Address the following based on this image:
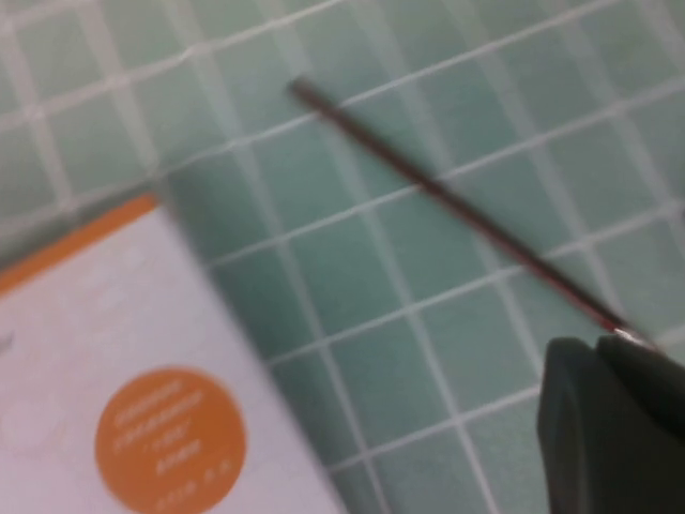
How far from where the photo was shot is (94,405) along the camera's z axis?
229 mm

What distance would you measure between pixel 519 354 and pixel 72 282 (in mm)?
180

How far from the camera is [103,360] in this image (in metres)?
0.232

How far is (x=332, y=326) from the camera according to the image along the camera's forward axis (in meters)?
0.276

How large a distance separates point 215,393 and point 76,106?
0.521 ft

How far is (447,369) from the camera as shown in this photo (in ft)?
0.891

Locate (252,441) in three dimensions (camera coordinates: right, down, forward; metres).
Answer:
(-0.028, 0.061, 0.224)

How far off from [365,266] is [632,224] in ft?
0.384

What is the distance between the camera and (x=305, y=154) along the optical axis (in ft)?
0.964

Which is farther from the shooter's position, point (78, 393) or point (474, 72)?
point (474, 72)

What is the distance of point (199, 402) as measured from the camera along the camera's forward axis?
0.228 metres

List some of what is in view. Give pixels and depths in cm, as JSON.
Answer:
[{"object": "orange-and-white book", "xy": [127, 407], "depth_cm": 22.8}, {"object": "pen", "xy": [495, 232], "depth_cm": 28.4}]

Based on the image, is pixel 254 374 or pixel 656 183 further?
pixel 656 183

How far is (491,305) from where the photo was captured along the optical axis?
27.7 centimetres

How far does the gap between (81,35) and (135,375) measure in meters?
0.174

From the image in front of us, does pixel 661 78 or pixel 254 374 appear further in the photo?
pixel 661 78

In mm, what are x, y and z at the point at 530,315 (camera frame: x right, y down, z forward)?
(83, 22, 276)

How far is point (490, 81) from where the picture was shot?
0.299 m
